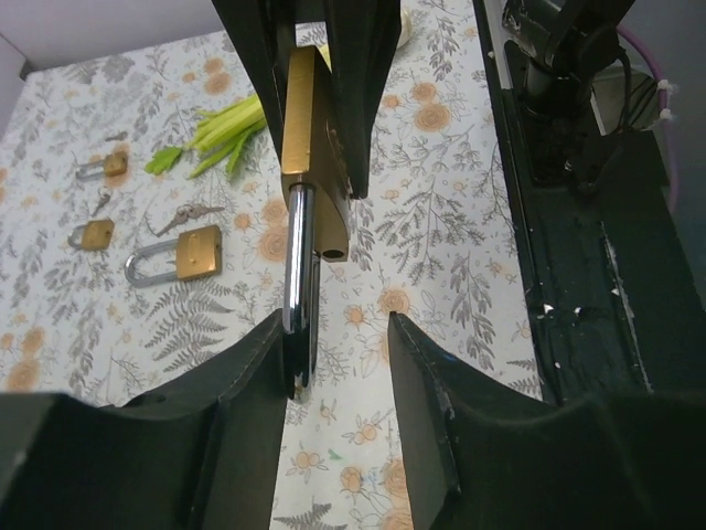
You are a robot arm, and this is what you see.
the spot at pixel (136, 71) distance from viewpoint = 25.4 inches
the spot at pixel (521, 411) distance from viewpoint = 2.6 inches
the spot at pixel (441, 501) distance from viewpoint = 2.8 inches
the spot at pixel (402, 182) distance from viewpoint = 17.9 inches
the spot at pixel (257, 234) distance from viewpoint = 18.5 inches
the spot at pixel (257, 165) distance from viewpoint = 20.1 inches
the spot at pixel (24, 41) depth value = 27.7 inches
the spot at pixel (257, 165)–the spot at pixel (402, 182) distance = 6.9 inches
